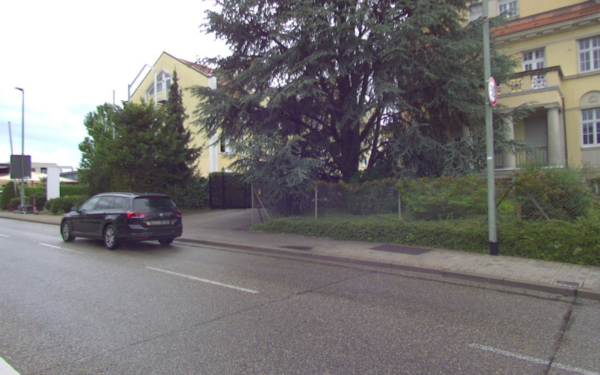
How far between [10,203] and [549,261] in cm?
3575

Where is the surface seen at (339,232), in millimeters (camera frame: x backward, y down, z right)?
(-11455, 1211, 1102)

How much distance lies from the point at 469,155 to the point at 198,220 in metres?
8.62

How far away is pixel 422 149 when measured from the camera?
521 inches

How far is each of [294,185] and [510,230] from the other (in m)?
5.92

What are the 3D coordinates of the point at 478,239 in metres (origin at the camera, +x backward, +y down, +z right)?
(-9.13, 1.11, 3.93)

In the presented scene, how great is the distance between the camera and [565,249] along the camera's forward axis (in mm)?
8087

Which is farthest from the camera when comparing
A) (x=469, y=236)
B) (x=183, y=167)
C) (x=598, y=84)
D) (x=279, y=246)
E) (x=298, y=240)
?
(x=183, y=167)

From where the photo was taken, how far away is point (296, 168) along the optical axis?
516 inches

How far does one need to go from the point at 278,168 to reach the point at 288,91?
2361 mm

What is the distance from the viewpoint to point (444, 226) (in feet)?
31.6

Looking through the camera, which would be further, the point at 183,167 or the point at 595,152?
the point at 183,167

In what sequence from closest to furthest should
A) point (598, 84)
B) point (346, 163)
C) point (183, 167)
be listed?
point (346, 163)
point (598, 84)
point (183, 167)

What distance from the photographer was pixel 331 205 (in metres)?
17.2

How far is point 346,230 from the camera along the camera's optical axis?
37.1 ft

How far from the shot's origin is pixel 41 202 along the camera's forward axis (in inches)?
1066

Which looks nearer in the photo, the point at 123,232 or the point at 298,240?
the point at 123,232

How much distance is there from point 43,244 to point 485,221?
466 inches

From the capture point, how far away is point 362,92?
42.4 ft

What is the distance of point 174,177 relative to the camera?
21.1m

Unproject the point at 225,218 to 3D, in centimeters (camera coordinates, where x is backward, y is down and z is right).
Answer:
(-1859, 139, -347)

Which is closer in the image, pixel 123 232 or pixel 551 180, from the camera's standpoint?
pixel 551 180

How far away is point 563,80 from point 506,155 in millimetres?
4581
